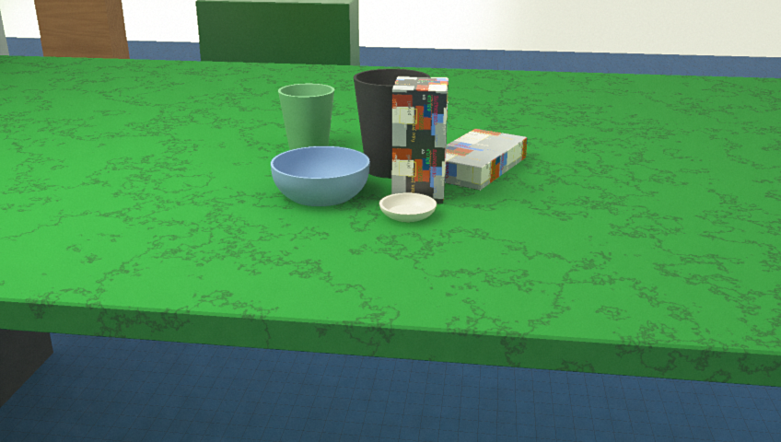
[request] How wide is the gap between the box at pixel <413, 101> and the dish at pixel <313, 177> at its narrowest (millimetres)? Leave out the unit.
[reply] 26
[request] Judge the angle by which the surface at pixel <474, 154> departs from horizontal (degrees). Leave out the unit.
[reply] 0
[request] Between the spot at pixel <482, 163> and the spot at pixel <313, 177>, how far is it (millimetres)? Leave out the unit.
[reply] 187
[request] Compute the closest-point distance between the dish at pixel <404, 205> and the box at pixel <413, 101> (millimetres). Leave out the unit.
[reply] 5
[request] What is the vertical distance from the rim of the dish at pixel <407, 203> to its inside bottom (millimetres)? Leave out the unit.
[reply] 10
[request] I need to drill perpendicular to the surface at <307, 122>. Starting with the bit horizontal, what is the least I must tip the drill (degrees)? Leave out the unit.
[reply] 8
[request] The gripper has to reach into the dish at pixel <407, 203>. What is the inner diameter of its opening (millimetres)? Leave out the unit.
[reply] 51
